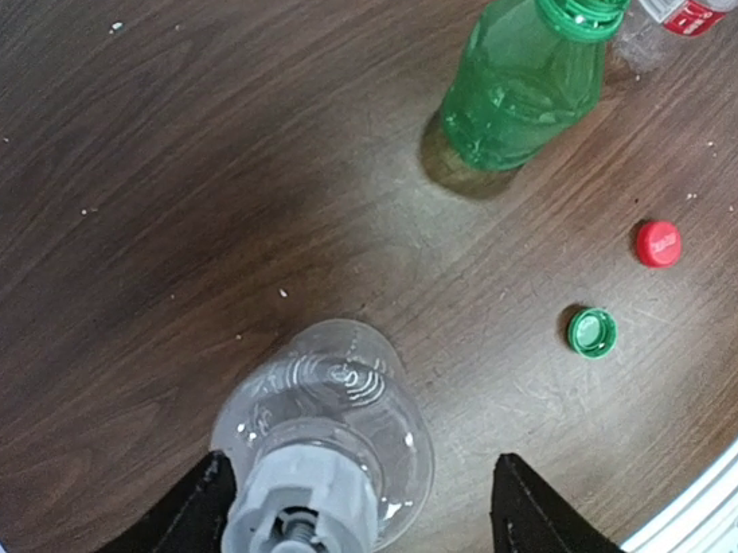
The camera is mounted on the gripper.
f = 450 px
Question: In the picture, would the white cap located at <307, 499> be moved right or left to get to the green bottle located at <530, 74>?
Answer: right

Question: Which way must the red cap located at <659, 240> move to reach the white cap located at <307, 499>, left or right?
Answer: left

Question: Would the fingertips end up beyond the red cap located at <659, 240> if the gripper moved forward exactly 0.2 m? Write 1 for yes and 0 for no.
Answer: 1

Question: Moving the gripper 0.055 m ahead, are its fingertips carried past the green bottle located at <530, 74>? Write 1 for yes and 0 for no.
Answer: 0

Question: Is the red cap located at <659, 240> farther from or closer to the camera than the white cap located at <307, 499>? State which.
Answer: farther

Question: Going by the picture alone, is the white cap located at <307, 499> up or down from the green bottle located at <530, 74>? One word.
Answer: down

